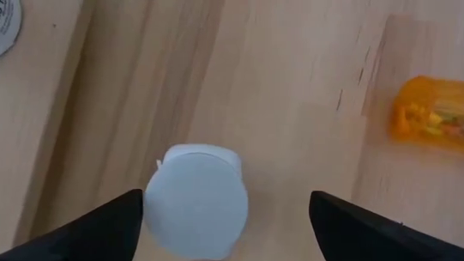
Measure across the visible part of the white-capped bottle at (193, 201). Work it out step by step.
Actual size ≈ 3.8 cm
Edges: (143, 201), (248, 201)
Apparent size = 248 - 143 = 105 px
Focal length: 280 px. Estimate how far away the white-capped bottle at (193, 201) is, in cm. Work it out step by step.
Depth = focal length · actual size / apparent size = 280 · 3.8 / 105 = 10.1 cm
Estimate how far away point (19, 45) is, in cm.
14.7
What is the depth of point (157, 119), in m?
0.19
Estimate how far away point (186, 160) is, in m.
0.10
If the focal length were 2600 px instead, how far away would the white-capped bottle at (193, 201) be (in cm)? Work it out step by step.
Depth = focal length · actual size / apparent size = 2600 · 3.8 / 105 = 94.1 cm
